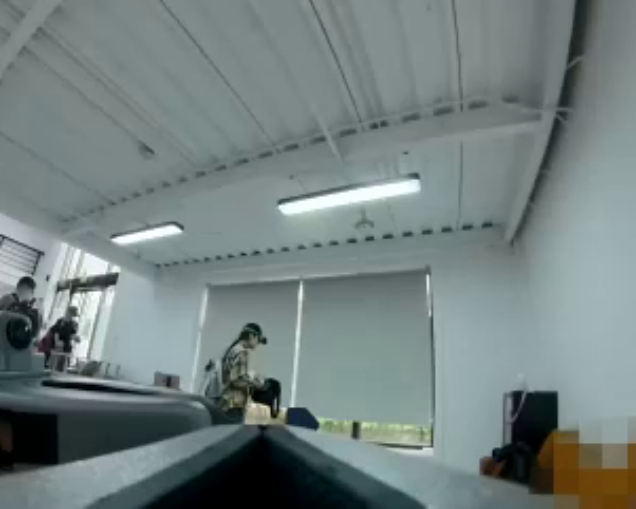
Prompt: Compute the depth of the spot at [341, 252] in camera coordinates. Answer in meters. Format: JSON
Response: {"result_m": 4.435}

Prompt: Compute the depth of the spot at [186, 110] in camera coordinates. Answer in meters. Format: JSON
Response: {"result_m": 2.198}

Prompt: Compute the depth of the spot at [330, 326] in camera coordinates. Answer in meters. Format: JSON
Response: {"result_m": 4.287}

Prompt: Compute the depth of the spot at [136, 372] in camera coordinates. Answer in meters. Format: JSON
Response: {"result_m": 4.742}

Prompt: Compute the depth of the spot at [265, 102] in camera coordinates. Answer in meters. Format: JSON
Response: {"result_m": 2.191}

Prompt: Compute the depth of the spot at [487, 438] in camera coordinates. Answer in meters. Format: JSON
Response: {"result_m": 3.025}

